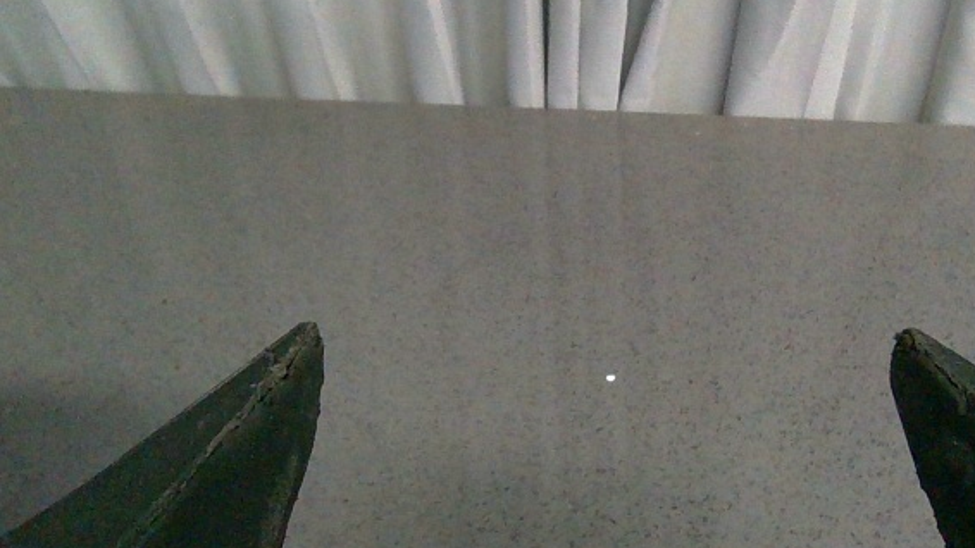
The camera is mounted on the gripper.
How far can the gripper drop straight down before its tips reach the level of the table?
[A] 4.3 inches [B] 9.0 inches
[B] 9.0 inches
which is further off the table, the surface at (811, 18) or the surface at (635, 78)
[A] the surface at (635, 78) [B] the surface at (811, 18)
[B] the surface at (811, 18)
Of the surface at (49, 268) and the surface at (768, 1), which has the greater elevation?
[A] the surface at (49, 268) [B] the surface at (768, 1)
[B] the surface at (768, 1)
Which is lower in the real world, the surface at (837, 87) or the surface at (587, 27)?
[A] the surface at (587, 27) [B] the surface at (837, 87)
[B] the surface at (837, 87)
